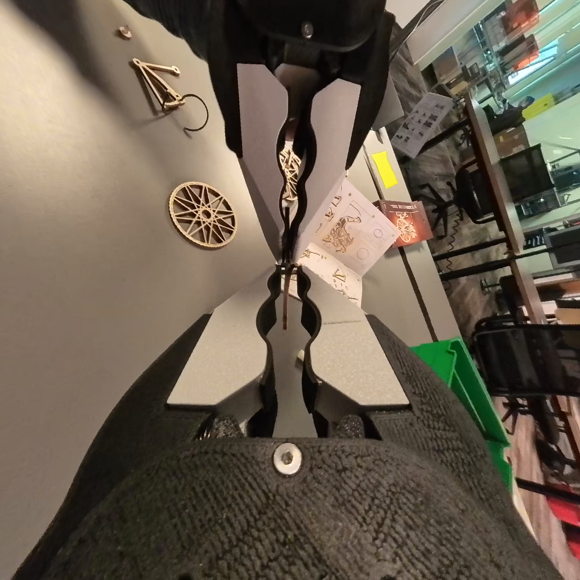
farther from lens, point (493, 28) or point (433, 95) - Point (493, 28)
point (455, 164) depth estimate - 4.47 m
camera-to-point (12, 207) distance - 0.15 m
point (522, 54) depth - 4.31 m
